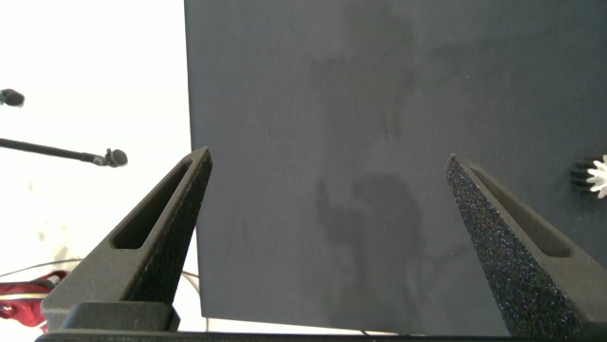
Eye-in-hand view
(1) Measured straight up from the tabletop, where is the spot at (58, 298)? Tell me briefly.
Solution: It's 356 millimeters up.
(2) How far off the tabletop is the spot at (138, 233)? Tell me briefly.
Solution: Its height is 335 millimeters.
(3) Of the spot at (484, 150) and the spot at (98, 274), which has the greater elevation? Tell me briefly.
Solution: The spot at (98, 274) is higher.
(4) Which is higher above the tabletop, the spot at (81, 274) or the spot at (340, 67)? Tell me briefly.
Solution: It's the spot at (81, 274).
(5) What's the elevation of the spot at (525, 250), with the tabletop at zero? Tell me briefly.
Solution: Its height is 317 millimeters.
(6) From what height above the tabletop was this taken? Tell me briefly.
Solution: It's 407 millimeters up.
